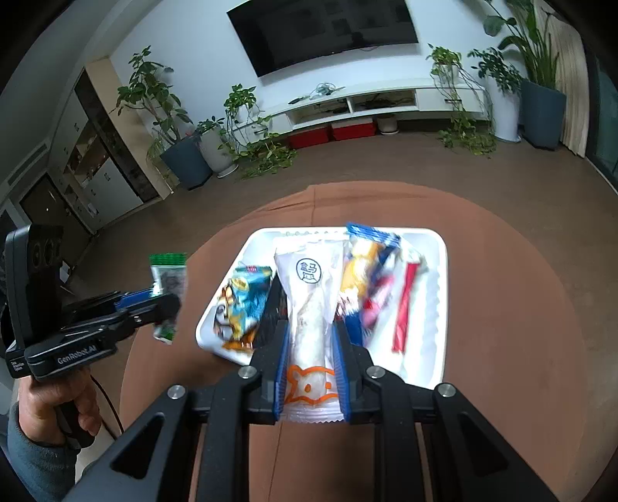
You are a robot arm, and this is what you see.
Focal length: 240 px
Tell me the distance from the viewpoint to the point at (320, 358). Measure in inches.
Close to 3.9 in.

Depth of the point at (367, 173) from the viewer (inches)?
51.1 in, roughly.

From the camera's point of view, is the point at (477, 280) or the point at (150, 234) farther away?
The more distant is the point at (150, 234).

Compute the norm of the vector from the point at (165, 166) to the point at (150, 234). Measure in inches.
About 34.0 in apart.

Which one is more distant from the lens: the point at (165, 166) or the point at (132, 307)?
The farther one is the point at (165, 166).

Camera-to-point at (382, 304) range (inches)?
I'd say 8.0 in.

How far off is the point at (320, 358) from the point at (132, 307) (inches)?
About 5.2 in apart.

